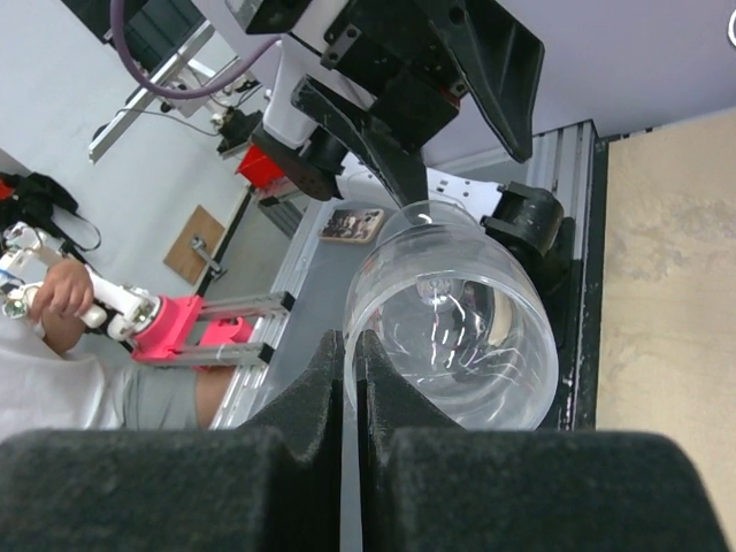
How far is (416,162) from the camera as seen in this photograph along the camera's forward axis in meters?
0.341

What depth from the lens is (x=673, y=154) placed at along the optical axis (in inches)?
25.67

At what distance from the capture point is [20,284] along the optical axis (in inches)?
31.69

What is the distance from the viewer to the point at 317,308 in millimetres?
870

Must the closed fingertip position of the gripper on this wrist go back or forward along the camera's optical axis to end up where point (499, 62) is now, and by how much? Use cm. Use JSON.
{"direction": "forward", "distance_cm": 12.4}

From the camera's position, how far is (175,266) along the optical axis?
2.753 m

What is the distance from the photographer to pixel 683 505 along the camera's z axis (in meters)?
0.031

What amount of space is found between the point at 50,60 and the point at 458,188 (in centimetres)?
253.6

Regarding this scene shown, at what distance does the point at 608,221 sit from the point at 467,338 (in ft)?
1.912

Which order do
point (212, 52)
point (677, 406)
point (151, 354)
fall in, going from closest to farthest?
point (677, 406), point (151, 354), point (212, 52)

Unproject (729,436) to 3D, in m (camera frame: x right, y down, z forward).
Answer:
(0.318, 0.141, 0.439)

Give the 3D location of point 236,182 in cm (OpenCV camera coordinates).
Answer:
(-84.4, -59.8, 318.0)

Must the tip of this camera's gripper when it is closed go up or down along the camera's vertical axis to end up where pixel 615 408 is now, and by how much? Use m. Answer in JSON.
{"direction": "down", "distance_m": 0.117}

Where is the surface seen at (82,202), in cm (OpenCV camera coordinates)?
(-138.5, -35.3, 237.7)

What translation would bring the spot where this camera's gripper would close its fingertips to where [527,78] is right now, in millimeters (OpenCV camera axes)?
(96, -131, 139)

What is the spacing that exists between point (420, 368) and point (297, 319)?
2.478ft

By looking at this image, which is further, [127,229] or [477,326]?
[127,229]

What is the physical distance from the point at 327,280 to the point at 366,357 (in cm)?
79.5

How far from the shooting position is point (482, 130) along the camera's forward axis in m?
0.842

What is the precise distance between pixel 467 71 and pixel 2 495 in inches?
10.67

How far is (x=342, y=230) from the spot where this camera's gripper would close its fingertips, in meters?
0.820

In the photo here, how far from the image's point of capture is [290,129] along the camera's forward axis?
576 mm

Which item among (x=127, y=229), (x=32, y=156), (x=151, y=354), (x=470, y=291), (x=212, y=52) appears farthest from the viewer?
(x=127, y=229)

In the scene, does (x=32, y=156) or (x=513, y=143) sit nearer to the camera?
(x=513, y=143)

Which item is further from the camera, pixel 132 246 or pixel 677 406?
pixel 132 246

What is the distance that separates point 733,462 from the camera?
427 mm

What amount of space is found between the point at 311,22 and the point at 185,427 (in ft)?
2.786
